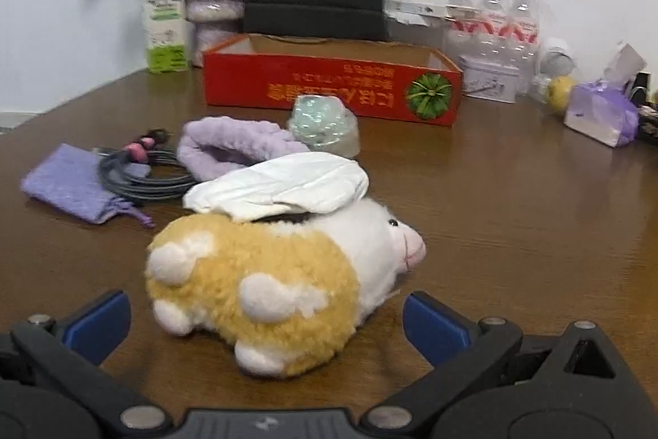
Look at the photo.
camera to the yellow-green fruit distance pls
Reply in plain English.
0.563 m, roughly.
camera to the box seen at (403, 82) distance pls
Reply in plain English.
0.481 m, roughly.
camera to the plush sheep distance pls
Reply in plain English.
0.155 m, roughly.
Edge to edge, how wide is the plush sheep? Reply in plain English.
It's about 0.067 m across.
